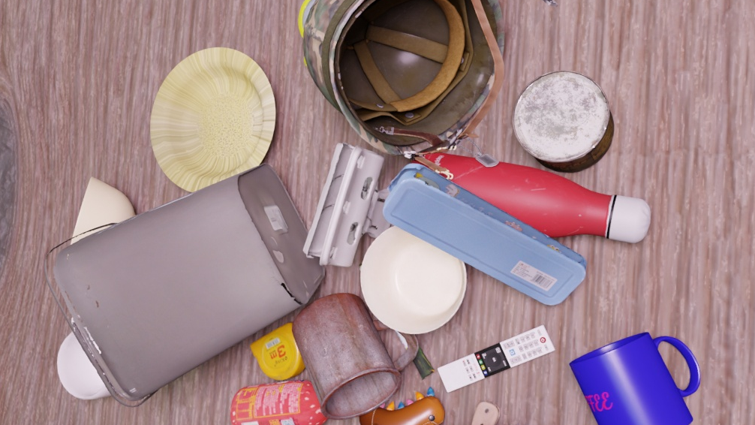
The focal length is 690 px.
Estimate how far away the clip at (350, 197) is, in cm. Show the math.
Edge pixels: (372, 151), (334, 266)
Real size ≈ 13.0 cm
Size in pixels = √((372 - 334)² + (266 - 151)²) = 121 px
Distance from the camera = focal length × real size / size in pixels = 690 × 13.0 / 121 = 74.1 cm
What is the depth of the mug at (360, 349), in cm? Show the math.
Edge pixels: (331, 294), (375, 409)
Real size ≈ 13.2 cm
Size in pixels = √((375 - 331)² + (409 - 294)²) = 123 px
Distance from the camera = focal length × real size / size in pixels = 690 × 13.2 / 123 = 74.0 cm
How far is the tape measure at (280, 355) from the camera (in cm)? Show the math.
Edge pixels: (269, 332), (290, 378)
Real size ≈ 5.9 cm
Size in pixels = √((290 - 269)² + (378 - 332)²) = 51 px
Distance from the camera = focal length × real size / size in pixels = 690 × 5.9 / 51 = 79.8 cm
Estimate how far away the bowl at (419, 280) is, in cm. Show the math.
Edge pixels: (362, 261), (458, 310)
Real size ≈ 11.6 cm
Size in pixels = √((458 - 362)² + (310 - 261)²) = 108 px
Distance from the camera = focal length × real size / size in pixels = 690 × 11.6 / 108 = 74.1 cm
